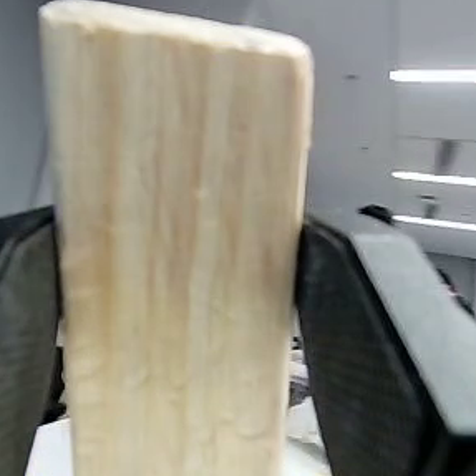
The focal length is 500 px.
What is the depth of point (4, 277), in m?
0.069
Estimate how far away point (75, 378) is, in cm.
9.1
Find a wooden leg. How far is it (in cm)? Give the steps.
Pixel: (179, 115)
Edge pixels: (63, 287), (292, 287)
Apparent span = 292 - 63 = 229 px
Physical span: about 4.0 cm
Distance from the camera = focal length * physical span / apparent span = 500 * 4.0 / 229 = 8.7 cm
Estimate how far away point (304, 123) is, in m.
0.083
